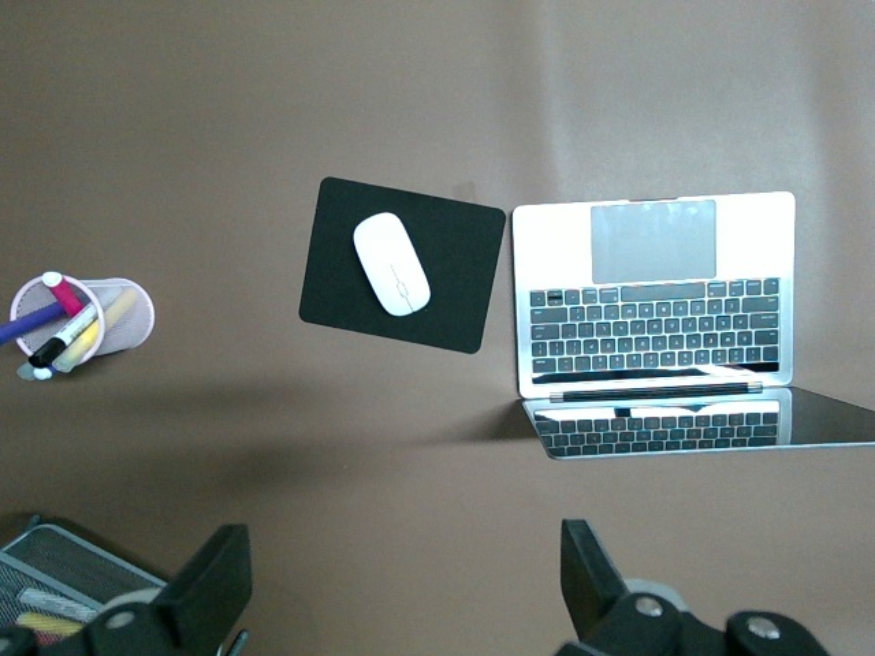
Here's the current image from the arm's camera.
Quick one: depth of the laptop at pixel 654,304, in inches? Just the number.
22.8

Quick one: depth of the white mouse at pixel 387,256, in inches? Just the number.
22.2

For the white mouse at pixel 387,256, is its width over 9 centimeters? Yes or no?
No.

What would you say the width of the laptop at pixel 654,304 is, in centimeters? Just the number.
30.2

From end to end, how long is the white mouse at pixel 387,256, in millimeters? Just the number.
109

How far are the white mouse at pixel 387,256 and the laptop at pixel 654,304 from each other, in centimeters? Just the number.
29.4

